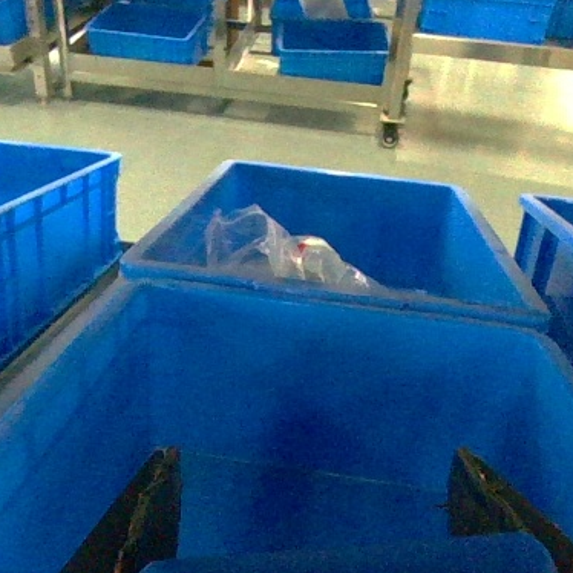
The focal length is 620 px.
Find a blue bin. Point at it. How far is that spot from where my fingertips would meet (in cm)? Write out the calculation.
Where the fingertips would meet: at (316, 479), depth ≈ 10.0 cm
Blue bin: at (434, 268), depth ≈ 88.3 cm
Ahead = object depth - fingertip depth = 88.3 - 10.0 = 78.3 cm
Right of the fingertips ≈ 23.7 cm
Down from the fingertips ≈ -12.5 cm
Distance = sqrt(ahead^2 + right^2 + down^2) = sqrt(78.3^2 + 23.7^2 + (-12.5)^2) = 82.8 cm
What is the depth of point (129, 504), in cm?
7.8
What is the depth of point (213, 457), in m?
0.536
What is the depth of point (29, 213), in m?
0.684
